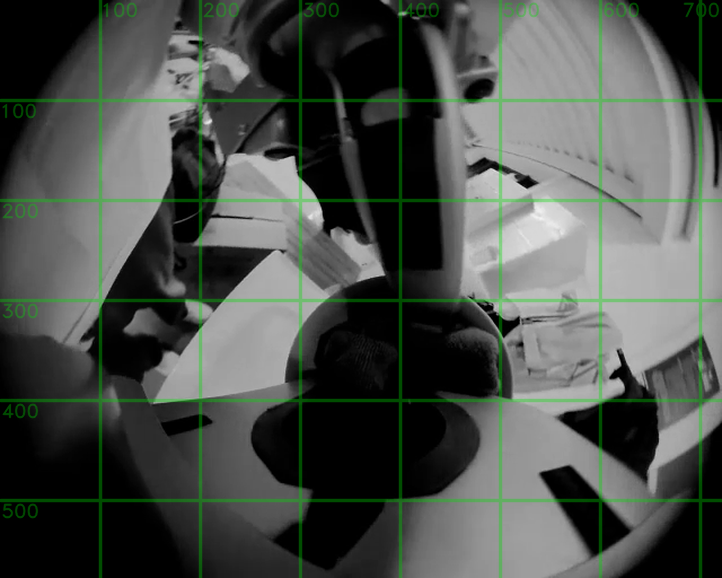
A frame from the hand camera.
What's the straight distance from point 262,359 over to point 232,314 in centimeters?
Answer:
9.8 centimeters
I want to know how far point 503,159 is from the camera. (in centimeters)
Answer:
235.3 centimeters
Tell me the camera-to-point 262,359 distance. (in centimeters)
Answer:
25.6 centimeters
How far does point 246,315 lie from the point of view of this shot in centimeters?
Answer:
27.5 centimeters
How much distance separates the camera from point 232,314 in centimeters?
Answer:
26.0 centimeters
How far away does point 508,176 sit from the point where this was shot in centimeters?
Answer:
100.3 centimeters
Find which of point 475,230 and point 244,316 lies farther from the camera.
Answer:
point 475,230
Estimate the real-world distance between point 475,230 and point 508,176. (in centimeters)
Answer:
62.5 centimeters
